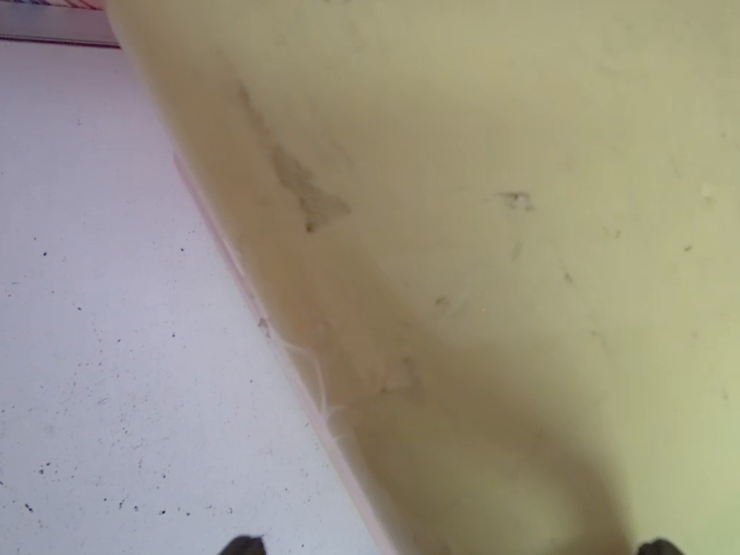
Estimate the camera's range to the chest at x=520, y=163. Answer in a sentence. The scene depth at the chest at x=520, y=163 is 9.8 cm.
If you stretched a string from the spot at pixel x=651, y=141 straight to the chest at x=520, y=163, how long would it be? Reply in plain English. Straight-line distance, the spot at pixel x=651, y=141 to the chest at x=520, y=163: 3.6 cm.
Depth-wise, the spot at pixel x=133, y=191 or the spot at pixel x=564, y=221: which comes first? Answer in a sentence. Between the spot at pixel x=564, y=221 and the spot at pixel x=133, y=191, the nearer to the camera turns out to be the spot at pixel x=564, y=221.
What is the depth value of the spot at pixel x=356, y=210? Answer in a sentence. The camera's distance to the spot at pixel x=356, y=210 comes out to 9.0 cm.
camera to the spot at pixel x=257, y=287 distance pls
Answer in a sentence. In camera coordinates, the spot at pixel x=257, y=287 has a depth of 8.8 cm.
Can you tell how far the spot at pixel x=651, y=141 is from the camera? Answer in a sentence. In this image, the depth of the spot at pixel x=651, y=141 is roughly 10.5 cm.
Assess if the spot at pixel x=266, y=510 is at a larger distance from the camera than the spot at pixel x=700, y=386. Yep.
